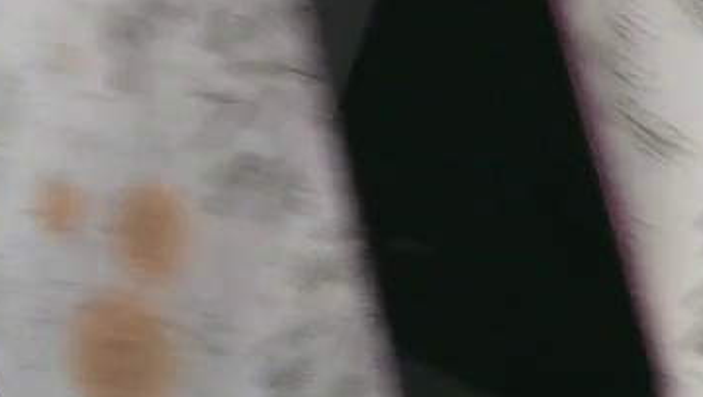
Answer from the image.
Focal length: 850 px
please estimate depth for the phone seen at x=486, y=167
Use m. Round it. 0.22
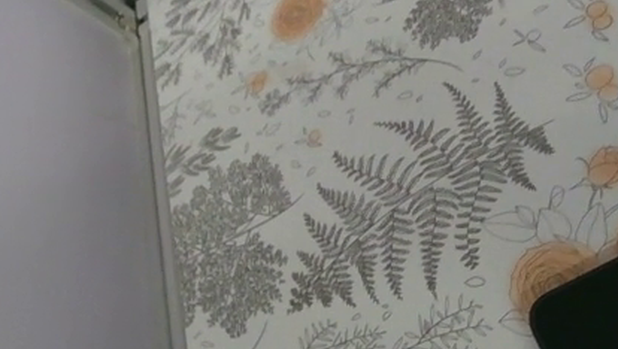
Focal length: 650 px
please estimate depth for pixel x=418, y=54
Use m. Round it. 0.35
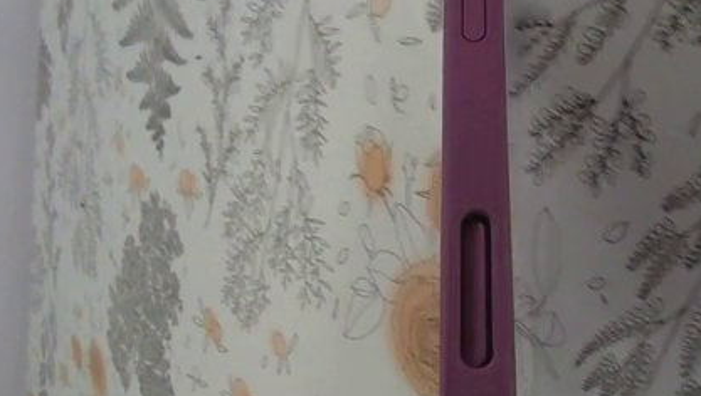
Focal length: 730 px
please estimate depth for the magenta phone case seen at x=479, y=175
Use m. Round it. 0.08
